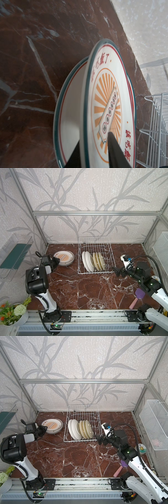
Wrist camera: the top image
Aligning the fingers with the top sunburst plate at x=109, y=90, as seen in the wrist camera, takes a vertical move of 0.01 meters up.
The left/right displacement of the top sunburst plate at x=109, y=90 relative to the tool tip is 0.02 meters to the right.
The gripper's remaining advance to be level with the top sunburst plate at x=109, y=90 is 0.07 meters.
